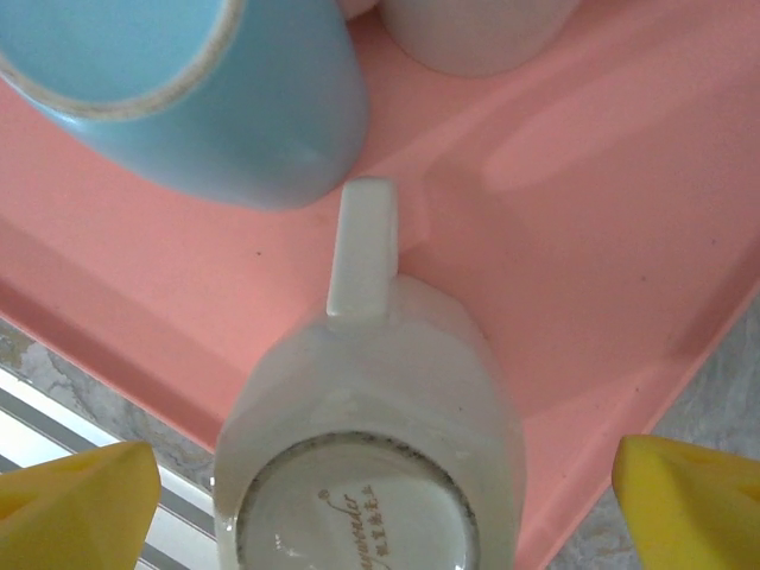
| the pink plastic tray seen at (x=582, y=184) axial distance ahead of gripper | 11.1 centimetres |
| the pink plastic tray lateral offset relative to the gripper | right by 7.8 centimetres |
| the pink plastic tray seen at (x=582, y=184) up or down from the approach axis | up |
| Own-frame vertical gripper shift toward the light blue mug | up |
